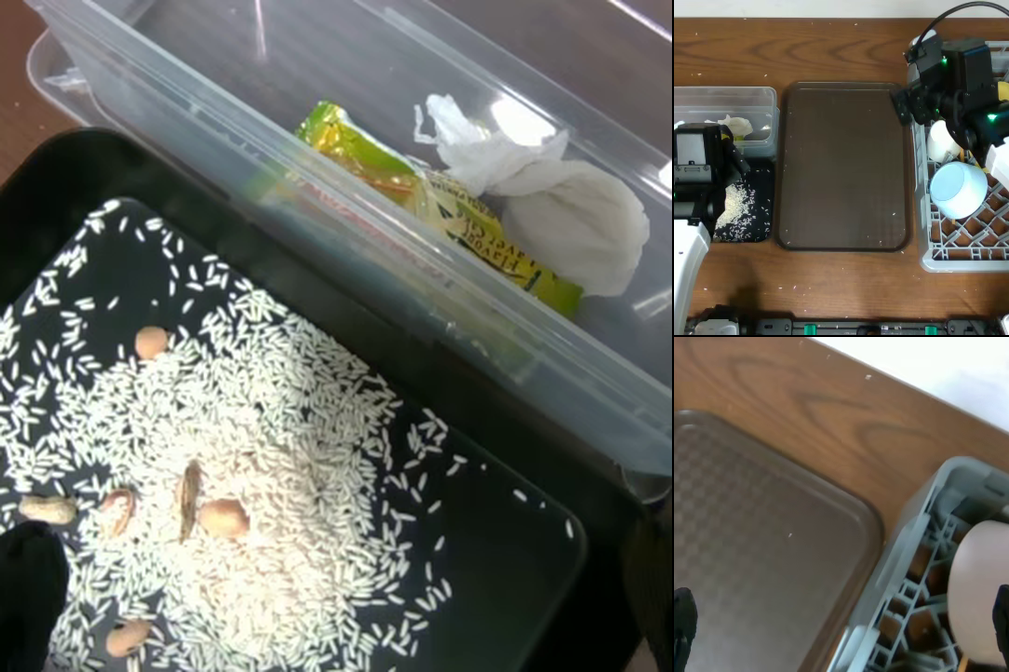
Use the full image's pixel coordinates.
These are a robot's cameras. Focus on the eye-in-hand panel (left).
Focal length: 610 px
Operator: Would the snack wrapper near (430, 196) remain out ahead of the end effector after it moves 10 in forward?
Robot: No.
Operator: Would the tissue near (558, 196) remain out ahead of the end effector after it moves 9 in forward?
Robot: No.
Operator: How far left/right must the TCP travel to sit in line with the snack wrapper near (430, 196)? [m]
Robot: right by 0.036
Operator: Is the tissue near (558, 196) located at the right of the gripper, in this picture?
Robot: Yes.
